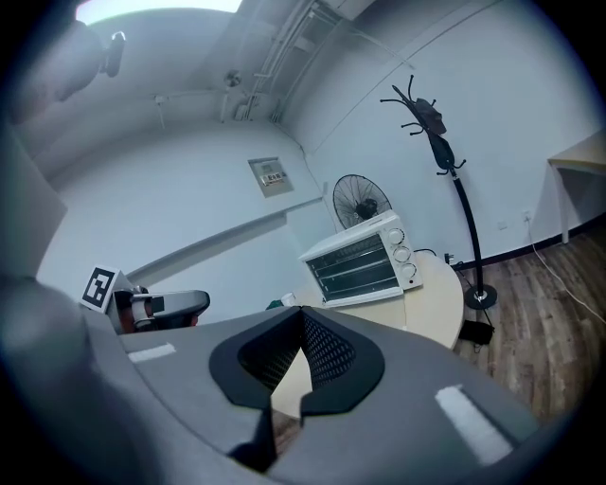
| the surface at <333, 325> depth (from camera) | 7.7 centimeters |
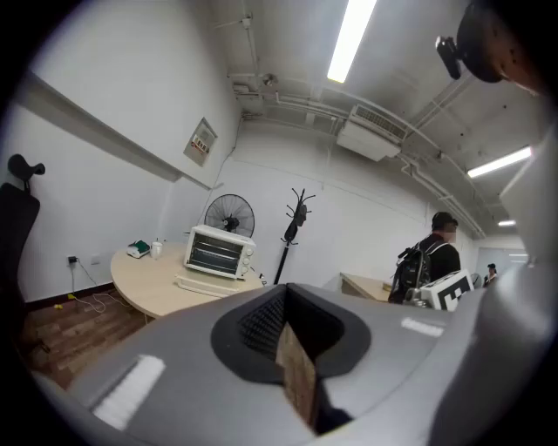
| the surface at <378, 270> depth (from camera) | 198.1 centimeters |
